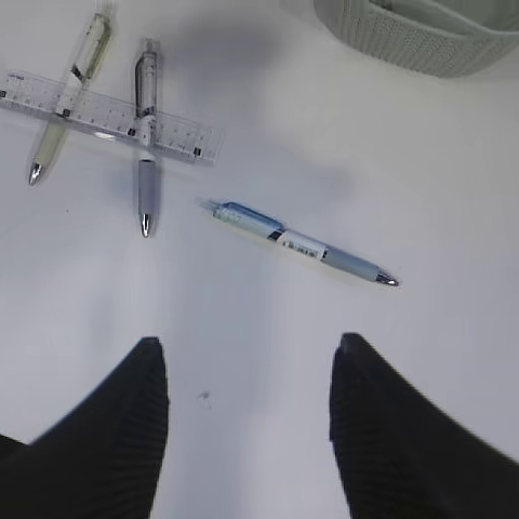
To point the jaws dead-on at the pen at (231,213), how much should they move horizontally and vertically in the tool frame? left 0.5 cm and down 6.6 cm
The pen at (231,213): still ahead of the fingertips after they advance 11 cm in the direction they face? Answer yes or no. yes
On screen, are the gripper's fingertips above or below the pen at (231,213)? below
